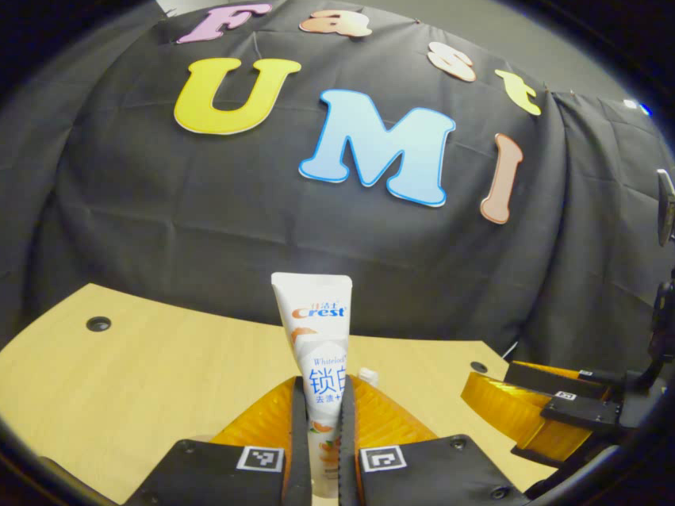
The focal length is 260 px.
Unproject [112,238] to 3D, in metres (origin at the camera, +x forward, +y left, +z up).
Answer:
(0.546, 0.698, 0.069)

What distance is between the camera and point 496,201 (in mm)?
720

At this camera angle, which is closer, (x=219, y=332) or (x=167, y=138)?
(x=219, y=332)

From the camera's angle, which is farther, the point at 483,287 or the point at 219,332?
the point at 483,287

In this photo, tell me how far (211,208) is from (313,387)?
66.4 cm

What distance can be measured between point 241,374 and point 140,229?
575mm

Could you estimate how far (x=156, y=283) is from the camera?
611mm

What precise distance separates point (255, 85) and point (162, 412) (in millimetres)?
915

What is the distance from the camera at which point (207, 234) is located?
63.6 centimetres

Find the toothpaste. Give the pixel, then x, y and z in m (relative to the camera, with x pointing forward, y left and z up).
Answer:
(316, 352), at (0.105, 0.009, -0.051)

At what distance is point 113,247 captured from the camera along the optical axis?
55.1 centimetres

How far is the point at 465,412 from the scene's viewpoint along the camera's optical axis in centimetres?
32.4

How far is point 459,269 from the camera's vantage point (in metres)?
0.761

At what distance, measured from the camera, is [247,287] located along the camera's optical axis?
2.227 feet

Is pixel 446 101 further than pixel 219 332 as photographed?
Yes

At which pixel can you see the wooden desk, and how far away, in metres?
[148, 376], 0.256 metres

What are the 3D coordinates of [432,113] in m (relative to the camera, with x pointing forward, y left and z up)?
(0.648, -0.309, 0.510)

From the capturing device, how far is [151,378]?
9.99 inches

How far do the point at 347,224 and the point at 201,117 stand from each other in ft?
1.929
